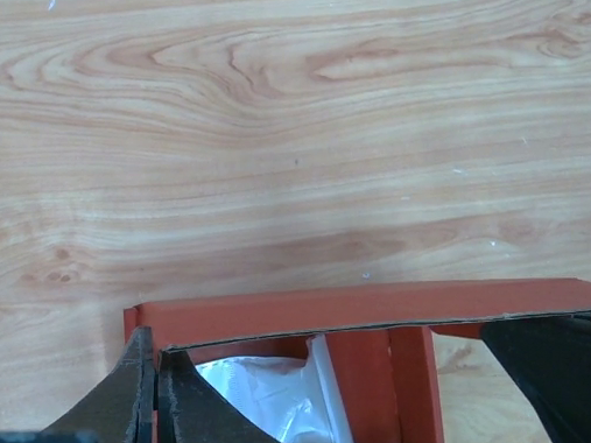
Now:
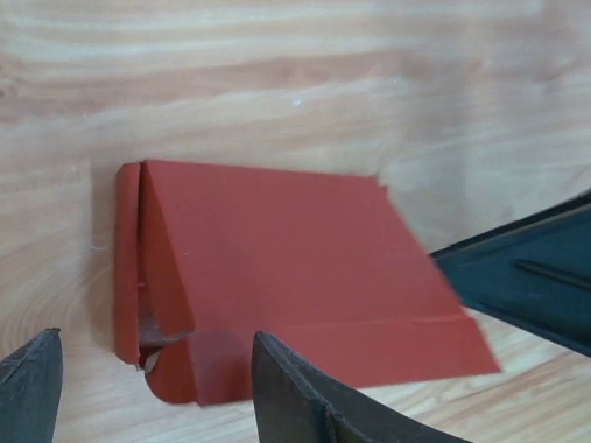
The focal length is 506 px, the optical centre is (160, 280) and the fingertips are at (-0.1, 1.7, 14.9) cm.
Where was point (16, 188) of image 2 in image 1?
[73, 362]
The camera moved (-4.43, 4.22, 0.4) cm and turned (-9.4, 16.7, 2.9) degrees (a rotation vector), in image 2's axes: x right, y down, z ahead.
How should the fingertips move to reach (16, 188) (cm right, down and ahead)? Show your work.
Same point in image 1: (73, 362)
Lens distortion: small
Corrected for the turn = (73, 362) rotated by (9.4, -16.7, -2.9) degrees = (-87, 290)
Parallax in x = -87 - 16 = -103 px
Pixels from centre = -87 - 160 = -247 px
Depth = (focal length * move right - pixels from centre * move ahead) / parallax = (506 * (-4.43) - (-247) * 0.4) / (-103) = (-2241.58 - (-98.8)) / (-103) = -2142.78 / (-103) = 20.8 cm
Right of the camera = (x - centre x) * depth / focal length = (16 - 160) * 20.8 / 506 = -5.9 cm
Down from the camera = (y - centre y) * depth / focal length = (188 - 280) * 20.8 / 506 = -3.8 cm
Offset = (right, down, depth) - fingertips = (-5.9, -3.8, 20.8) - (-0.1, 1.7, 14.9) = (-5.8, -5.5, 5.9) cm
Between the fingers? no
